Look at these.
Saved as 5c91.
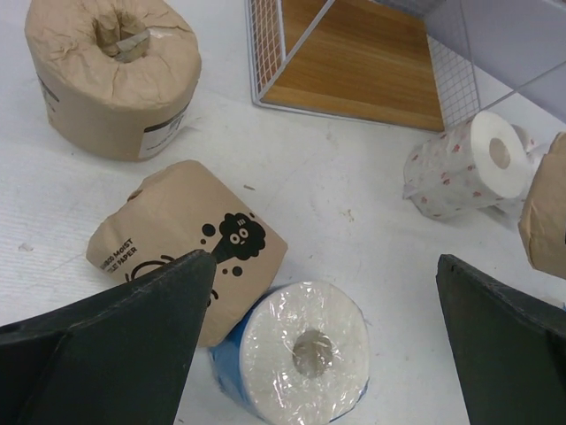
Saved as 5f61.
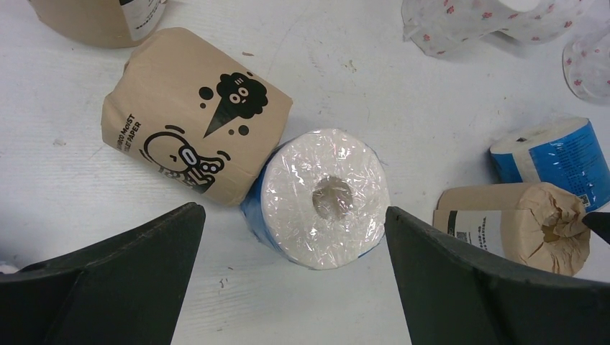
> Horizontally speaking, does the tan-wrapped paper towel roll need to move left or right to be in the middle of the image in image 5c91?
Right.
